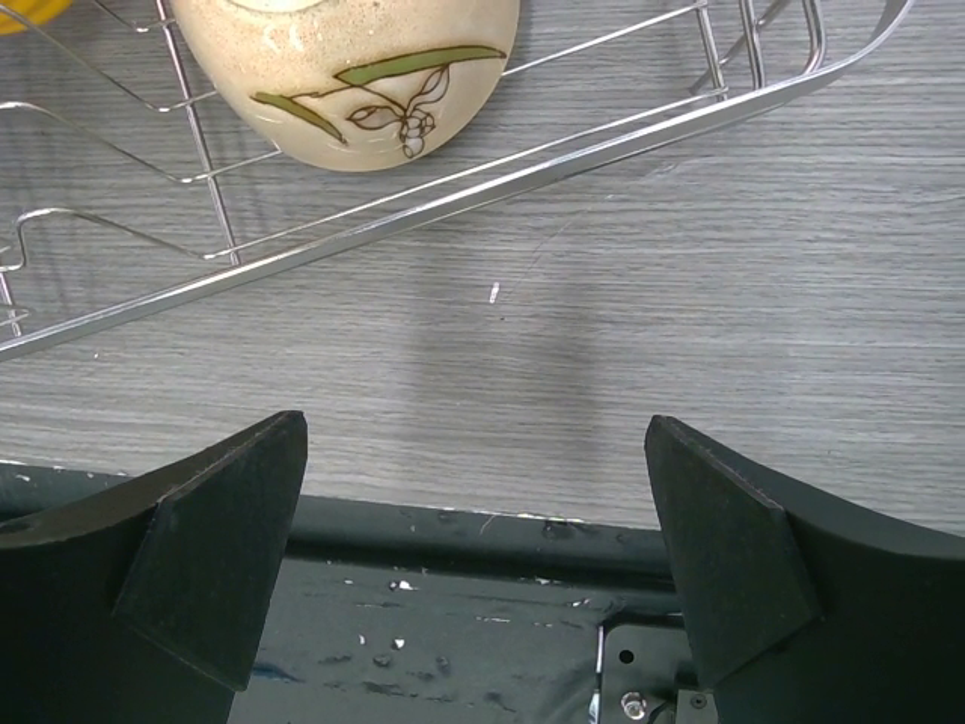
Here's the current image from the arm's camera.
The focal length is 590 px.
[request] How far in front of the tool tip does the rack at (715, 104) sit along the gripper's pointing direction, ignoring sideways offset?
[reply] Approximately 13.8 centimetres.
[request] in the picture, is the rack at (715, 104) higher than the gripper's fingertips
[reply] Yep.
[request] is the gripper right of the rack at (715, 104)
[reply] Nope.
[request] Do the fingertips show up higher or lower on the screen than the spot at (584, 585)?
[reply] Higher.
